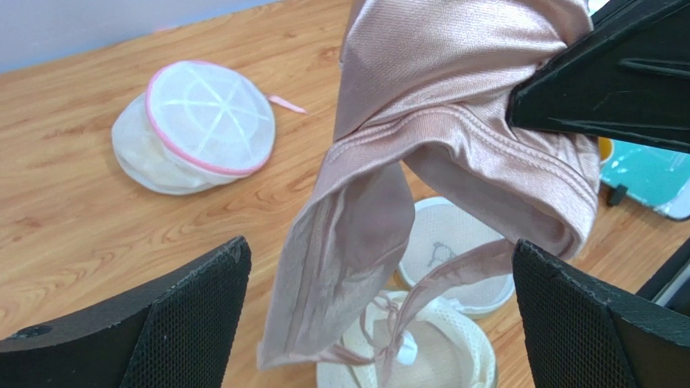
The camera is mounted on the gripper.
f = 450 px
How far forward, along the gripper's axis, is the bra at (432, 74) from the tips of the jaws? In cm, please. 3.1 centimetres.
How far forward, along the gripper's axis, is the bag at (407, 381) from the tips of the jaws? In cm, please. 6.5 centimetres.
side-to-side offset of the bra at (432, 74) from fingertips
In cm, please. Right 1.5 centimetres.
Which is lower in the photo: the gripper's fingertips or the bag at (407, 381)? The bag at (407, 381).
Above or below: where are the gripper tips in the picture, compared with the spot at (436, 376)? Above.
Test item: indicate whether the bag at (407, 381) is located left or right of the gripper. Right.
